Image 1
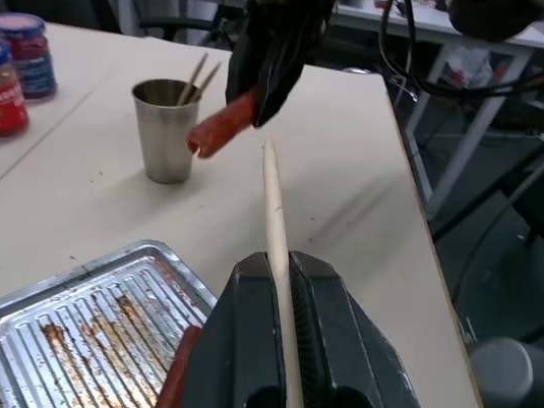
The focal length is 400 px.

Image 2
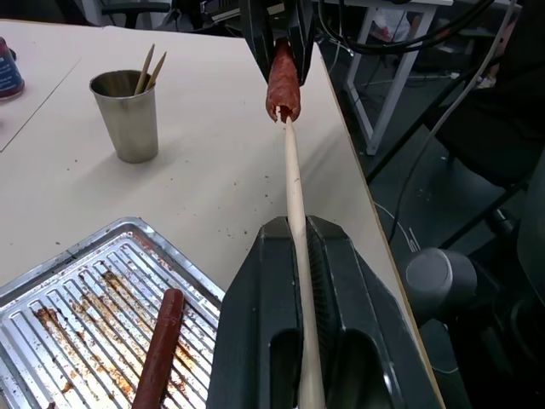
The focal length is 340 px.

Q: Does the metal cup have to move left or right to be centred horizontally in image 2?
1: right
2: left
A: 1
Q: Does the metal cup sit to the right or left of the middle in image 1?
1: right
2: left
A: 2
